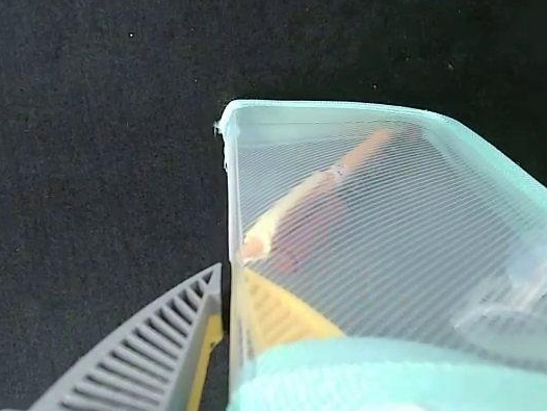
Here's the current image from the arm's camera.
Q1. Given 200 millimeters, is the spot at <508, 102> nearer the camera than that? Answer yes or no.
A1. no

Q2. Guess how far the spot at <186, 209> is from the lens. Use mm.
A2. The camera is 260 millimeters from the spot at <186, 209>.

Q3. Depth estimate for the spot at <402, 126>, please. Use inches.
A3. It's roughly 9.7 inches from the lens.

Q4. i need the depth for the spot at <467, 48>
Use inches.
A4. 9.9 inches.

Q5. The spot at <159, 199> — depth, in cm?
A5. Roughly 25.8 centimeters.

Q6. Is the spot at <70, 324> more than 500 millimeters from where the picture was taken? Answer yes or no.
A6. no

